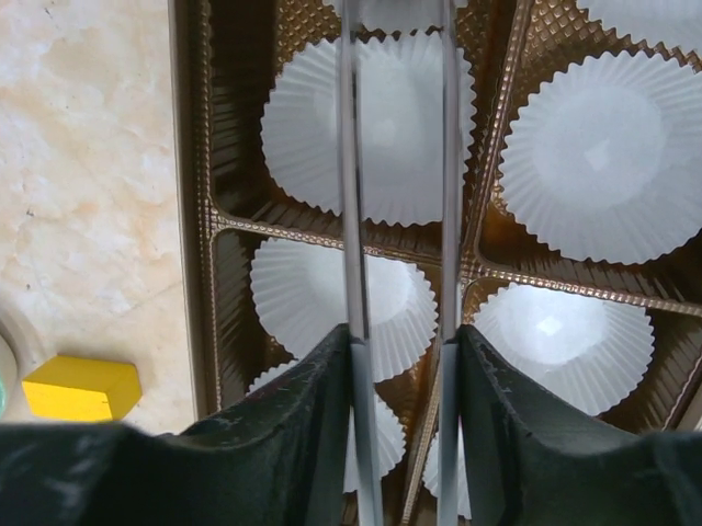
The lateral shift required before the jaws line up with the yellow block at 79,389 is 7.1in to the left.
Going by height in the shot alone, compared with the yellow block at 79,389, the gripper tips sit higher.
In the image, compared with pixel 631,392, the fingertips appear higher.
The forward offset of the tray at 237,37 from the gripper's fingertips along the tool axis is 3.3in.
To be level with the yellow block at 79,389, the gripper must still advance 1.3in.
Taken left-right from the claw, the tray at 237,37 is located 2.3in to the left.
